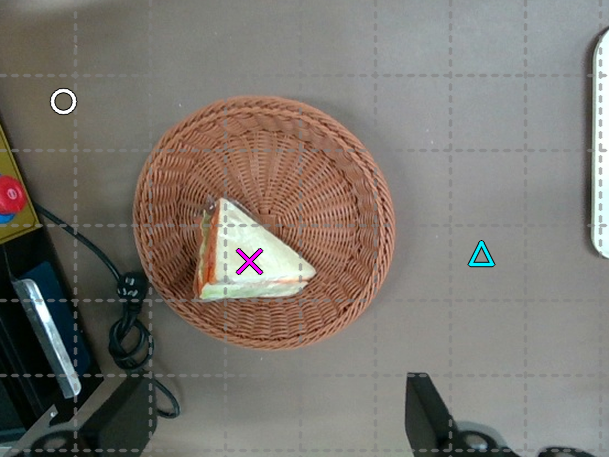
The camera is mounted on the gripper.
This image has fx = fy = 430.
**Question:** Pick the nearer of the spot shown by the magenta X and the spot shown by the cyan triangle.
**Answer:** the spot shown by the magenta X

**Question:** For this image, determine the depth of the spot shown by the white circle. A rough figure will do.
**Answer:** around 509 mm

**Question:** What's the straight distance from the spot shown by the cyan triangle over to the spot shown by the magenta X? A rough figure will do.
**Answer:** around 286 mm

